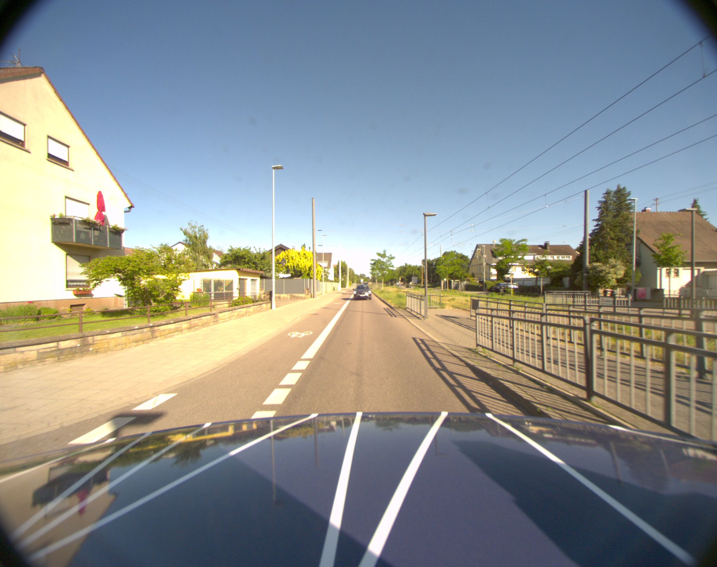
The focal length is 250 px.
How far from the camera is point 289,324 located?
1094 centimetres

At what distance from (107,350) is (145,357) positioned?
0.74 m

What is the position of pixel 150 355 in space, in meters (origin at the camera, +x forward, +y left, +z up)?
(6.01, 4.99, -1.65)

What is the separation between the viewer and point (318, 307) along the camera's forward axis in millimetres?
18484

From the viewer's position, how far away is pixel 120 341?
592 centimetres

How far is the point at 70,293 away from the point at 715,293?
1911 inches

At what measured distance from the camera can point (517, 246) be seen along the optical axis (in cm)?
2224

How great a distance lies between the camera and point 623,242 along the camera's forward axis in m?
25.5

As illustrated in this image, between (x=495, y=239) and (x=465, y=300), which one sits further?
(x=495, y=239)

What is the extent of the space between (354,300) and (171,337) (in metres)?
18.9

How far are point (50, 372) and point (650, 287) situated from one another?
130ft

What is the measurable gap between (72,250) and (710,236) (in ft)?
170

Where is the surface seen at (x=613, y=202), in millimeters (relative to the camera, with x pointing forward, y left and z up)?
(25622, -25795, 8474)

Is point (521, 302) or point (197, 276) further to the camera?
point (197, 276)

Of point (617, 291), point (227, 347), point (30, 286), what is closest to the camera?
point (227, 347)

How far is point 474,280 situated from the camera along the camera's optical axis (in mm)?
54845

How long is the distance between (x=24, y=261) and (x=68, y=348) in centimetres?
1010

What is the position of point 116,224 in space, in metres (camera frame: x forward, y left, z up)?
(14.89, 14.41, 3.63)

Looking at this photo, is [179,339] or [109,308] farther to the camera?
[109,308]

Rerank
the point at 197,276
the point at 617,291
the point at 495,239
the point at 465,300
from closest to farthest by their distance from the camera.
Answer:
the point at 197,276 < the point at 465,300 < the point at 617,291 < the point at 495,239

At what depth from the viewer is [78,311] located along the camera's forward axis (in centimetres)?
1289

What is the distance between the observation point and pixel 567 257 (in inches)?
2020

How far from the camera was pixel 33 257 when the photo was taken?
10.9 meters
